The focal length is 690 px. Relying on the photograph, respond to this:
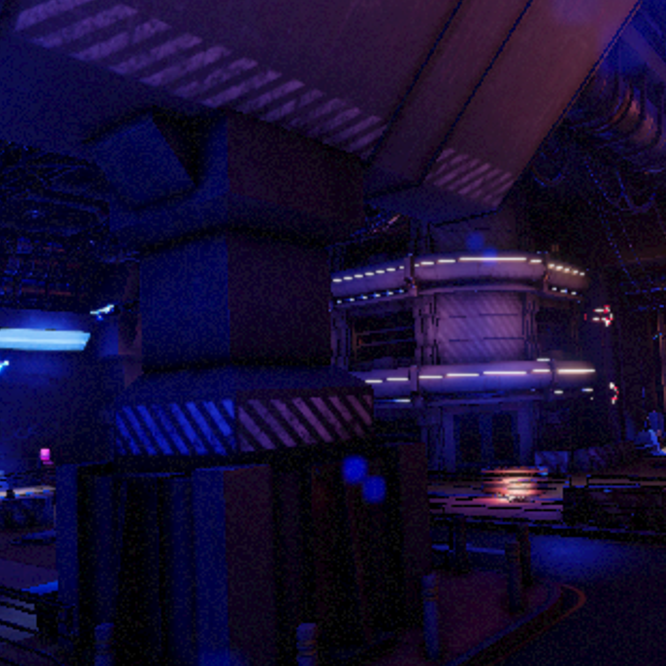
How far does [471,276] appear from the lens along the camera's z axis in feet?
91.3

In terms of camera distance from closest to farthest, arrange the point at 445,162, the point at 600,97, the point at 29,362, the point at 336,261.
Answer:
the point at 445,162, the point at 600,97, the point at 336,261, the point at 29,362

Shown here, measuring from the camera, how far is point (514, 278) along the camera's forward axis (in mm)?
28157

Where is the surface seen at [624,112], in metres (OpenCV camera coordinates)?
(7.95, -5.97, 17.83)

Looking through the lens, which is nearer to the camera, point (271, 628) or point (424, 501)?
point (271, 628)

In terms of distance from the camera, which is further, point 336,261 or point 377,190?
point 336,261

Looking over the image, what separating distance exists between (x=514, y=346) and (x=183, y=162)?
70.0 ft

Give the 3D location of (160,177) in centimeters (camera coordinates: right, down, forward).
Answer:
(-234, -218, 1020)

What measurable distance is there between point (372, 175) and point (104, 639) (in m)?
8.21

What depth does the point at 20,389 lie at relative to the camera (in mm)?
37264

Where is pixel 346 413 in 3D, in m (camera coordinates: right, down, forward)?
(0.28, 1.25, 10.64)

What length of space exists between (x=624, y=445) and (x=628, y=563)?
1762 centimetres

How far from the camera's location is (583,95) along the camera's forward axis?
15970 millimetres

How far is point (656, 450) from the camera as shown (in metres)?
31.8

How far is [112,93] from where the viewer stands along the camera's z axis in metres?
9.11

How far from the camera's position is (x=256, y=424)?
30.8 feet

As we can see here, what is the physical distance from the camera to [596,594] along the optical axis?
11.5 metres

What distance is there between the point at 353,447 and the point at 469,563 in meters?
5.54

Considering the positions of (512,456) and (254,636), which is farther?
(512,456)

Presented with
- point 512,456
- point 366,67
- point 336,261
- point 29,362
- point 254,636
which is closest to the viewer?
point 254,636

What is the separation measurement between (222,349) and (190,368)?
0.83m

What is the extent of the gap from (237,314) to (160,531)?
3.03m

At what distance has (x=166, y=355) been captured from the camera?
1074 centimetres
